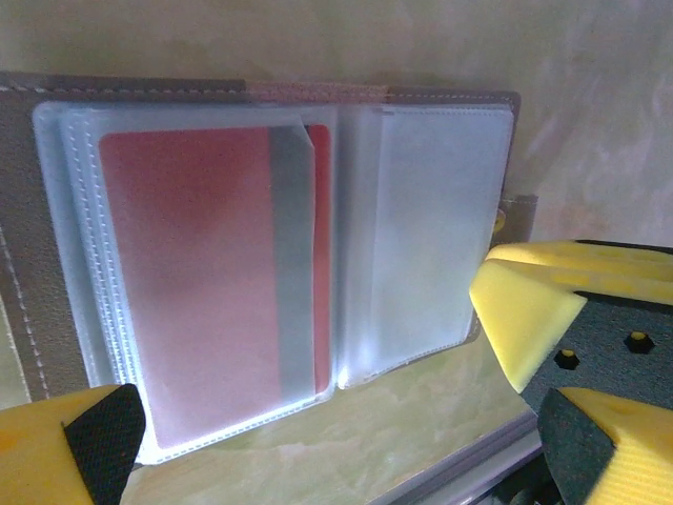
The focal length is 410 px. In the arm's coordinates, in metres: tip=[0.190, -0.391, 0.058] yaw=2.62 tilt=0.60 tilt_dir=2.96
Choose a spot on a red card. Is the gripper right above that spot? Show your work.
Red card: at (210, 262)
Spot straight below the gripper: (281, 322)
Offset right in the image ≈ -0.019 m
Offset up in the image ≈ 0.023 m
Image right, in the arm's axes = (cos(yaw), sin(yaw)) = (cos(2.62), sin(2.62)) = (-0.867, 0.498)
Image up, in the arm's axes = (-sin(yaw), cos(yaw)) = (-0.498, -0.867)
Move = offset right × image right + offset up × image up = -0.019 × (-0.867, 0.498) + 0.023 × (-0.498, -0.867) = (0.005, -0.029) m
New position = tip + move = (0.190, -0.391) + (0.005, -0.029) = (0.195, -0.420) m
Distance to move = √(0.005² + (-0.029)²) = 0.029 m
Lined up (within 0.02 m)? 0.029 ≥ 0.02, so no
